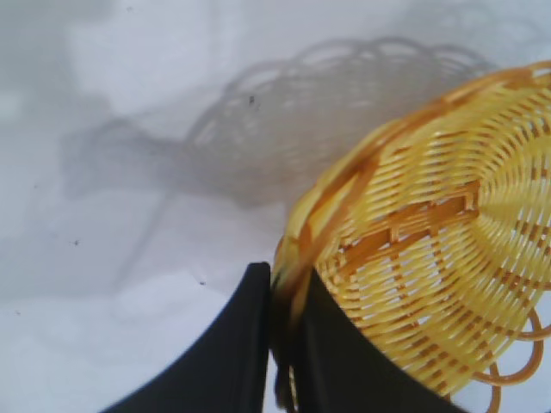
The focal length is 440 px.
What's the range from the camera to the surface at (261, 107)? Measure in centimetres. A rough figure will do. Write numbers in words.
Nineteen centimetres.

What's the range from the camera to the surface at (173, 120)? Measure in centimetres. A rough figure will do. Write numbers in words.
Eighteen centimetres.

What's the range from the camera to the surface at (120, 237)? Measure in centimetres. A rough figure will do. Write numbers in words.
Nineteen centimetres.

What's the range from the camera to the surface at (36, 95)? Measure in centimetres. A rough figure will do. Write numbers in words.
Sixteen centimetres.

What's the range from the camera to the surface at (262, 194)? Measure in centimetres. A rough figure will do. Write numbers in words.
Twenty centimetres.

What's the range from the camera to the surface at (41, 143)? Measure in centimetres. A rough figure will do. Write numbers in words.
Sixteen centimetres.

